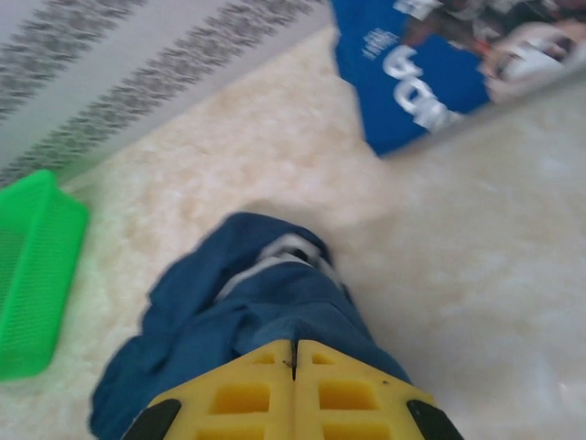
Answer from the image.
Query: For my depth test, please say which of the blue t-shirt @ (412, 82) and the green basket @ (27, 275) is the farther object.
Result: The green basket
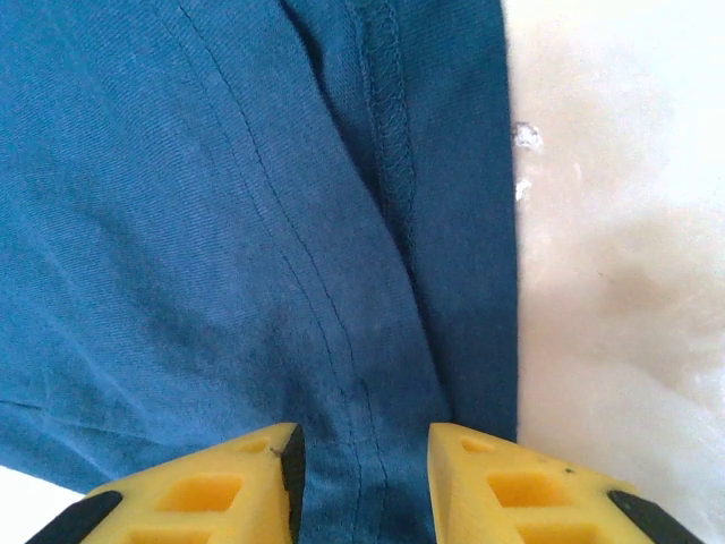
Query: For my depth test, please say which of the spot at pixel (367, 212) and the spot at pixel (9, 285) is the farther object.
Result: The spot at pixel (9, 285)
